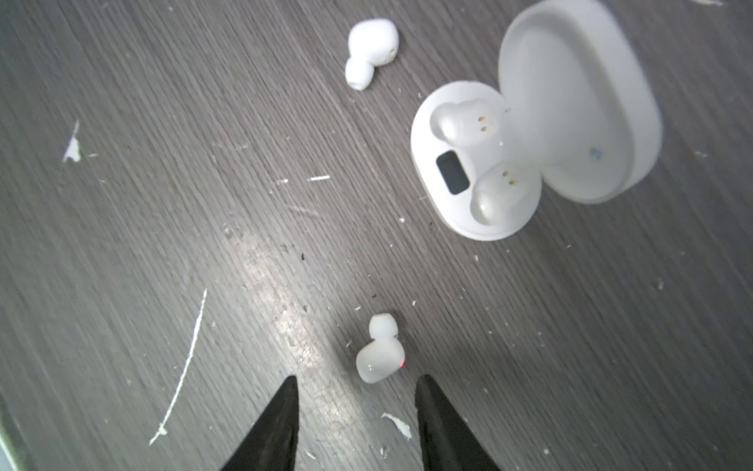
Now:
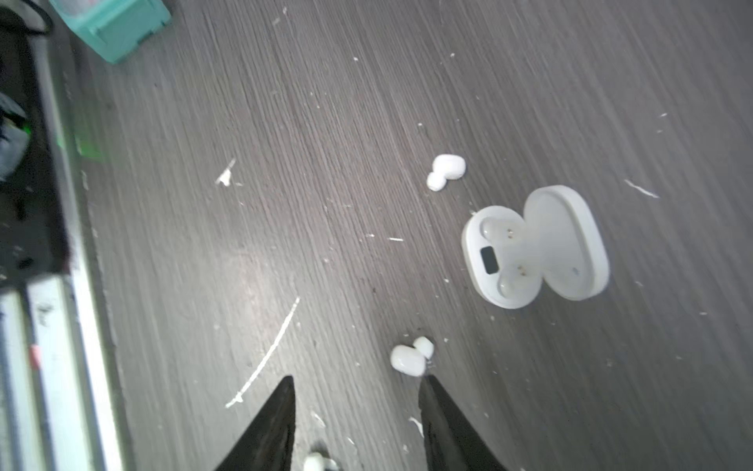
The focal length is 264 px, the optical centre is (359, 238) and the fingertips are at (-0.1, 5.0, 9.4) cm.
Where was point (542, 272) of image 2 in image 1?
[542, 170]
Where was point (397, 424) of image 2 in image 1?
[366, 425]
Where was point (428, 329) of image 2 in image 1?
[387, 294]
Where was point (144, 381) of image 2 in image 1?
[48, 432]
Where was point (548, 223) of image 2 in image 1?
[541, 84]
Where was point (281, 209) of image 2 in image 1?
[155, 176]
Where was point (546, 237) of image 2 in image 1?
[541, 108]
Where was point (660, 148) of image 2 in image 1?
out of view
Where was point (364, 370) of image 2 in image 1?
[311, 365]
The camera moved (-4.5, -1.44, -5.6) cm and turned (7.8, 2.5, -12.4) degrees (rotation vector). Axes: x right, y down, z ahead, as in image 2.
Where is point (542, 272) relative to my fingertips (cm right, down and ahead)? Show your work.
Same point in image 1: (542, 170)
Lens distortion: small, but non-square pixels can throw off triangulation
Depth by eye ≈ 16.1 cm
Right of the camera ≈ 11.3 cm
Down from the camera ≈ 1.9 cm
Offset = (right, down, depth) − fingertips = (11.3, 1.9, 16.1) − (-0.1, 5.0, 9.4) = (11.4, -3.1, 6.7) cm
Would closing now pinch that exact spot? no
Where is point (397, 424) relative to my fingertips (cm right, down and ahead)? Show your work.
Same point in image 1: (366, 425)
Lens distortion: small
Without the rotation = (366, 425) rotated by (-7.8, -2.5, 12.4) degrees = (305, 481)
Parallax in x = 305 − 397 = -92 px
Pixels from centre = 305 − 359 = -54 px
Depth = (focal length × move right − pixels from centre × move ahead) ÷ parallax = (264 × (-4.5) − (-54) × (-5.6)) ÷ (-92) = (-1188 − 302.4) ÷ (-92) = -1490.4 ÷ (-92) = 16.2 cm
Right of the camera ≈ 2.3 cm
Down from the camera ≈ 10.7 cm
Offset = (right, down, depth) − fingertips = (2.3, 10.7, 16.2) − (-0.1, 5.0, 9.4) = (2.4, 5.7, 6.8) cm
Would closing now pinch that exact spot? no
